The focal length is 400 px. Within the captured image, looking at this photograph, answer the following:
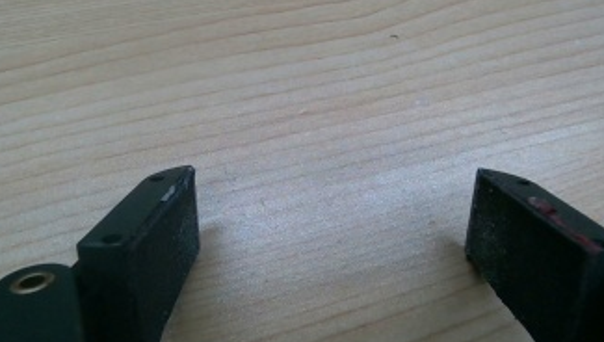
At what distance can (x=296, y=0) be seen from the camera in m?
0.17

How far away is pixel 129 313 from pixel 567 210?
8.2 cm

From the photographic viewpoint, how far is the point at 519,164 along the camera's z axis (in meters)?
0.14

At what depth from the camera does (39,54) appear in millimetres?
155

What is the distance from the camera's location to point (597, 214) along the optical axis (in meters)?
0.14

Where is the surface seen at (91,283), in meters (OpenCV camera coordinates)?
(-0.035, 0.019, 0.065)

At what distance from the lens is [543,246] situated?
0.246 ft

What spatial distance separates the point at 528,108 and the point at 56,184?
0.565ft

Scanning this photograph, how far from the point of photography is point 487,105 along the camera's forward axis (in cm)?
15.5

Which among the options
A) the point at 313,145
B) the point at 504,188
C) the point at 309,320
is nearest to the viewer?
the point at 504,188

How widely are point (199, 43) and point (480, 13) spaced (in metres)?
0.12

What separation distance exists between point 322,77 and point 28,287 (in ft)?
0.40

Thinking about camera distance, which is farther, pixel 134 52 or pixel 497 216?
pixel 134 52

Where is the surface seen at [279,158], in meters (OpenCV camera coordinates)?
(-0.008, -0.004, 0.140)

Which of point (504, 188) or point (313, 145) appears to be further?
point (313, 145)

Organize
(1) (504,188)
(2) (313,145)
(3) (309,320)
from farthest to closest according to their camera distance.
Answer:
(2) (313,145)
(3) (309,320)
(1) (504,188)

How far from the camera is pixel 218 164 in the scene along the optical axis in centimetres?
13.8

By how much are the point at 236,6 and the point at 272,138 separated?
6.7 cm

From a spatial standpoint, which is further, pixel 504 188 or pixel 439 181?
pixel 439 181

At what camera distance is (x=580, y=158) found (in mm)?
145

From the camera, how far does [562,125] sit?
151mm

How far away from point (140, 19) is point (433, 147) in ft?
0.42

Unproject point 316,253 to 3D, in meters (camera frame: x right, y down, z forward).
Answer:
(0.005, 0.026, 0.126)
